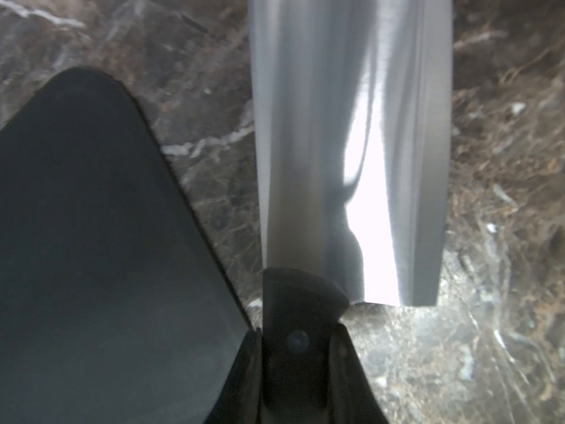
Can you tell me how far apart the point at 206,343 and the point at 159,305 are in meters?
0.034

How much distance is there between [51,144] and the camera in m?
0.144

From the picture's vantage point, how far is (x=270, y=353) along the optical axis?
0.262 ft

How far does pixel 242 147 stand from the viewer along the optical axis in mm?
119

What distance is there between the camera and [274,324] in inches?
3.26

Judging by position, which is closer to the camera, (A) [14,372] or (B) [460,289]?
(B) [460,289]

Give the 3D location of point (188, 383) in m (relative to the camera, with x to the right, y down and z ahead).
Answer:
(-0.055, 0.094, 0.142)

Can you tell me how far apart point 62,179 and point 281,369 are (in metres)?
0.162

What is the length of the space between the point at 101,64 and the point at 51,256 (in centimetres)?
11.5

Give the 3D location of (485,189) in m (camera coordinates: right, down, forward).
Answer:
(0.086, -0.009, 0.098)

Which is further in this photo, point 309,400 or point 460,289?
point 460,289

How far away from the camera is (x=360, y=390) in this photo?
6.4 centimetres

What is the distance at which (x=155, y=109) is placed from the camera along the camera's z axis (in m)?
0.127

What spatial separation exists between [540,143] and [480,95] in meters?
0.029

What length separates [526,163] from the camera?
9.4 cm

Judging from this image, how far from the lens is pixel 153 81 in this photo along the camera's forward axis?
0.126 meters

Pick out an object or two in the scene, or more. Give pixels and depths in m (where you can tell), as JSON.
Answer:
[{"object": "cutting board", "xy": [80, 257], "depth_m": 0.148}, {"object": "knife", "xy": [348, 147]}, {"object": "marble", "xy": [519, 219], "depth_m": 0.097}]

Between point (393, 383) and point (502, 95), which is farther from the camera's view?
point (393, 383)
